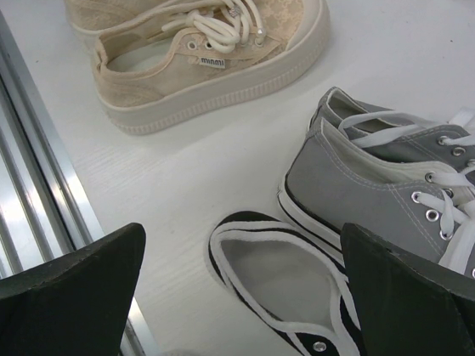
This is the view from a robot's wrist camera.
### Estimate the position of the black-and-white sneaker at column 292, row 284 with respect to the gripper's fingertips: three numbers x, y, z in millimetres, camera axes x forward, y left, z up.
147, -42, -65

